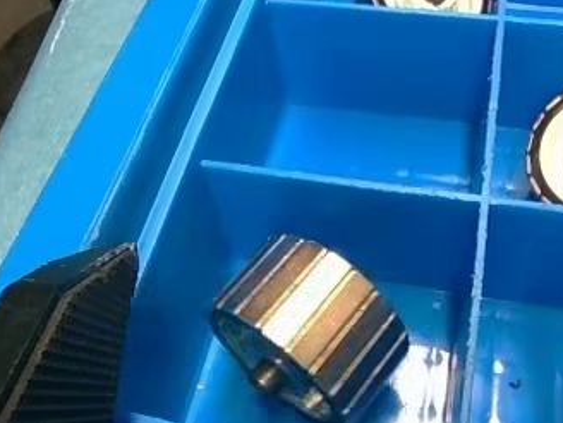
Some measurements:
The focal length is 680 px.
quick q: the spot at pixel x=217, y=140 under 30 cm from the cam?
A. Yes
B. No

A. Yes

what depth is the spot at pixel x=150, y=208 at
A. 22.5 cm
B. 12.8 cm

B. 12.8 cm

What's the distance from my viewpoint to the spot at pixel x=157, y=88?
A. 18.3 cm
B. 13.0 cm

B. 13.0 cm

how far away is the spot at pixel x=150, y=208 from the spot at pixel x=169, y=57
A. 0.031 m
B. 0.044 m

A. 0.031 m

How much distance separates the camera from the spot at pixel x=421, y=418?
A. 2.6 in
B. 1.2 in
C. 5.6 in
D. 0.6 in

C. 5.6 in

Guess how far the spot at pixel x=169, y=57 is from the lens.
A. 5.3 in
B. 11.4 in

A. 5.3 in

